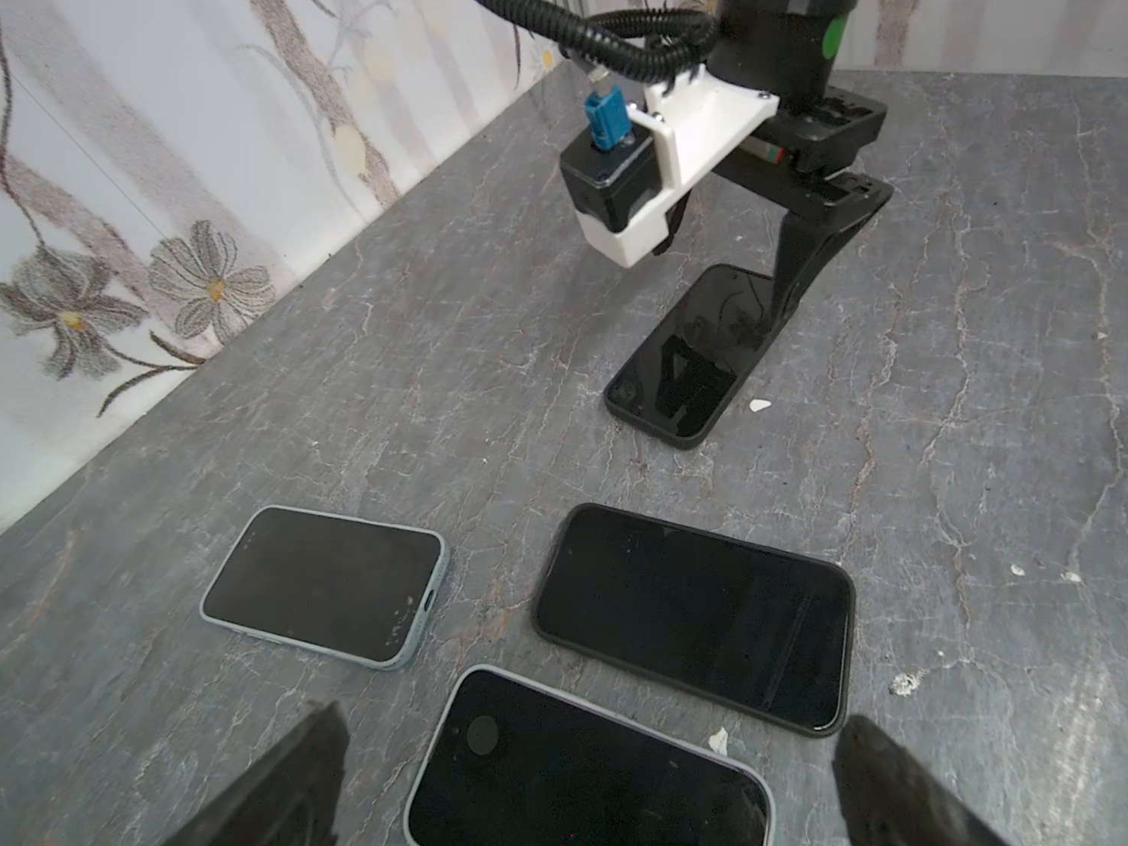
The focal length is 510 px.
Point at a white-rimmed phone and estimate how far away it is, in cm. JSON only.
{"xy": [584, 797], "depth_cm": 21.5}
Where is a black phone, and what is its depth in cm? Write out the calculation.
Pixel: (695, 616)
Edge pixels: (547, 562), (850, 659)
Size in pixels = sqrt((850 - 547)**2 + (659 - 562)**2) = 318 px
Physical size ~ 15.0 cm
Distance from the camera = focal length * physical size / size in pixels = 510 * 15.0 / 318 = 24.1 cm
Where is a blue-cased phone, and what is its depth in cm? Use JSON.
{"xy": [325, 584], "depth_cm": 30.1}
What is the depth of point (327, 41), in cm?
52.7
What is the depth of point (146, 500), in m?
0.39
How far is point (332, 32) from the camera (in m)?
0.53
